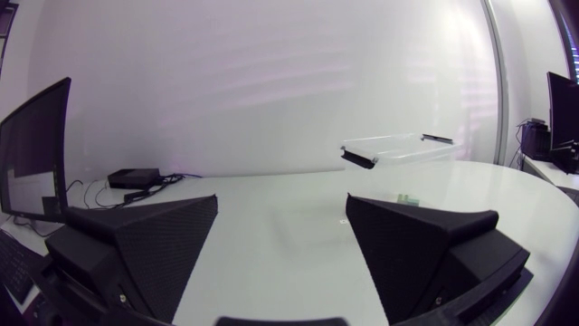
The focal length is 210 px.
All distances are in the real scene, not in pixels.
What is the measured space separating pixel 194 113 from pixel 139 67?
37.4 cm

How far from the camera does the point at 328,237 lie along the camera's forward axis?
1.272ft

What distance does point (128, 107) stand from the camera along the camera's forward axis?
0.761 metres

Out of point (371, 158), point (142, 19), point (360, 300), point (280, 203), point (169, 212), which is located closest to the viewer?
point (169, 212)

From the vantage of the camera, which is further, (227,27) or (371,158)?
(227,27)

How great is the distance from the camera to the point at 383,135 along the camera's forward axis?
799 mm

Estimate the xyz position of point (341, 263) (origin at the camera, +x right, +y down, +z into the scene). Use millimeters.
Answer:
(105, 201, 306)

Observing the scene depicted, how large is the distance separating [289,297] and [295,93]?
26.56 inches

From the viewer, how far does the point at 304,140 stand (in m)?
0.801

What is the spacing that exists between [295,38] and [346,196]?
23.71 inches

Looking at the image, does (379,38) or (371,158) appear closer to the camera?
(371,158)

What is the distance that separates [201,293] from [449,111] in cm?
119.1

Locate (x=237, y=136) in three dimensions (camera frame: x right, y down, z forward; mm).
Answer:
(-171, -45, 795)

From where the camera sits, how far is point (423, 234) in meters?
0.049

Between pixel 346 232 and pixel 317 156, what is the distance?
43.9 centimetres

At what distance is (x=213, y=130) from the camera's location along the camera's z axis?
0.789 metres

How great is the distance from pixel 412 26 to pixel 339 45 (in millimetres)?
414

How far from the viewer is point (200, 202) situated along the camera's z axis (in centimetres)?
8.8

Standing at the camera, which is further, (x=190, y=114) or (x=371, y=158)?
(x=190, y=114)

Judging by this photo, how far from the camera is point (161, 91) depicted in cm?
75.1

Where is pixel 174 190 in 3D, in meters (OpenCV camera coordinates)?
(-0.393, 0.158, 0.671)

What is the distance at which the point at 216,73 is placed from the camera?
29.30 inches

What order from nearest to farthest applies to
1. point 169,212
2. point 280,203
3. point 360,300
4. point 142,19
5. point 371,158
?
point 169,212 < point 360,300 < point 371,158 < point 280,203 < point 142,19
